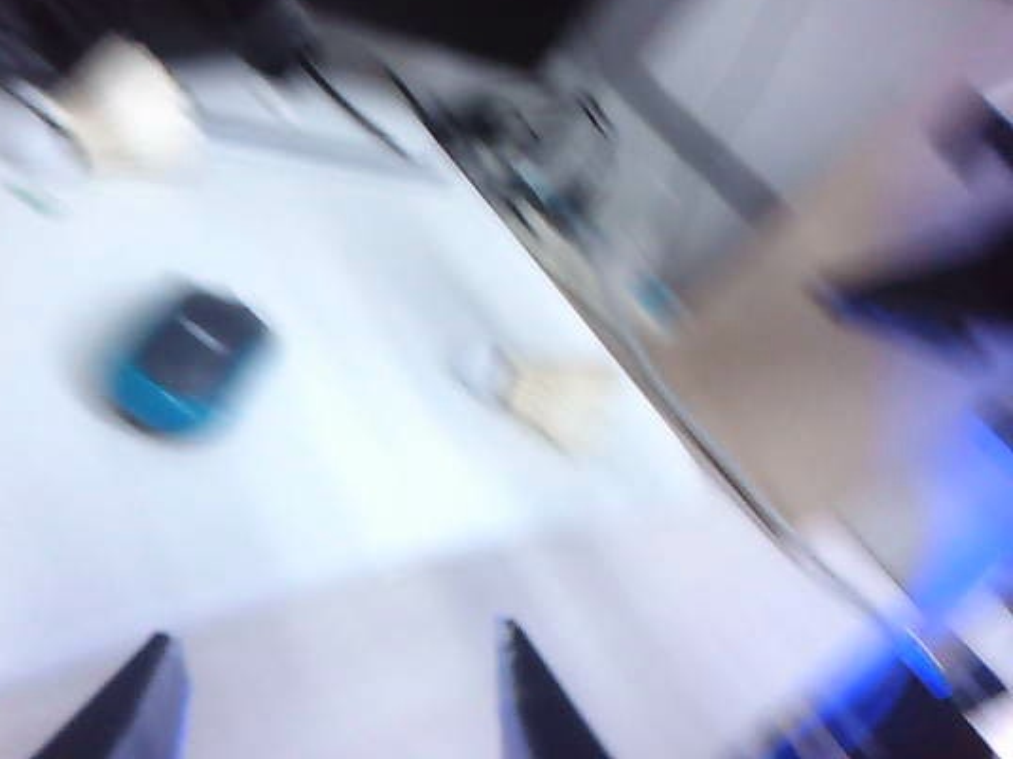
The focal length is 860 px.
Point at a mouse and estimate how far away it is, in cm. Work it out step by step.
Location: (188, 360)
Endpoints: (146, 323), (227, 404)
Apparent size = √((227 − 146)² + (404 − 323)²) = 115 px
Real size ≈ 4.7 cm
Distance from the camera = focal length × real size ÷ apparent size = 860 × 4.7 ÷ 115 = 35.1 cm
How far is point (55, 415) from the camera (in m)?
0.337
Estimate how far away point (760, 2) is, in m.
0.813
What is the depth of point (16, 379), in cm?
33.9
